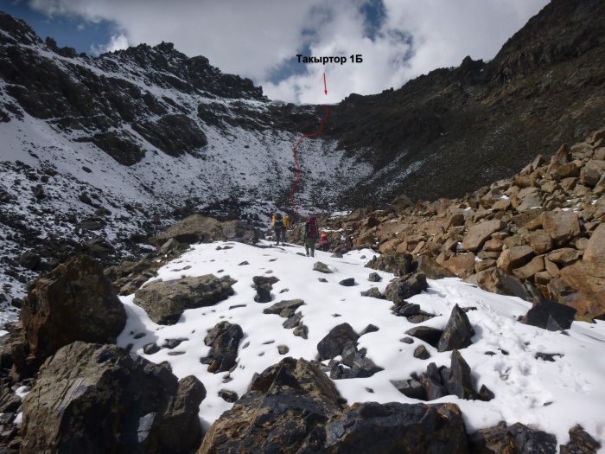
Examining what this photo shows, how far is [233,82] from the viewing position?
7950 centimetres

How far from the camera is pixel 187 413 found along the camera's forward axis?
4.52 meters

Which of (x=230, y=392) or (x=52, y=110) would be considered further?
(x=52, y=110)

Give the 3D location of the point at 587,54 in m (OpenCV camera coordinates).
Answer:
(30.14, -18.21, 34.03)

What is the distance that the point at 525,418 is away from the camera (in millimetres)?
3768

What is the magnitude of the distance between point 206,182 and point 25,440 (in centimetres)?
3393

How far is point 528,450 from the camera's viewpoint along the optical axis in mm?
3414

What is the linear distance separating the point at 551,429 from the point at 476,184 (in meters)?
27.8

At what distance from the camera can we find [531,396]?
4074 millimetres

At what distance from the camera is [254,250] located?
12.4 m

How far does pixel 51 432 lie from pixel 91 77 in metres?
46.1

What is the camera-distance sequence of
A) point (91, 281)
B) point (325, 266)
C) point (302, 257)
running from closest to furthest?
1. point (91, 281)
2. point (325, 266)
3. point (302, 257)

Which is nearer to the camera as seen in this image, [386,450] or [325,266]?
[386,450]

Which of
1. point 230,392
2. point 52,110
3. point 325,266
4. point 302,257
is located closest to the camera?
point 230,392

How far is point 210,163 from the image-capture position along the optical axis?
135 feet

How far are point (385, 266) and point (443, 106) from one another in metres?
48.8

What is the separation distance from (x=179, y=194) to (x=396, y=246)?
24.4m

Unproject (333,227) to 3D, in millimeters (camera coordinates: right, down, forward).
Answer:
(2123, 0, 22250)

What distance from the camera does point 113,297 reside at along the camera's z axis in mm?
7926

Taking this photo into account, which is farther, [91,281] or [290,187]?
[290,187]

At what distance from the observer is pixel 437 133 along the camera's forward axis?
44000mm

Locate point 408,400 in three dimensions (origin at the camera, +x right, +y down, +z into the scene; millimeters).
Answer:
(1494, 2451, 4535)

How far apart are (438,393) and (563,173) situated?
1019 cm
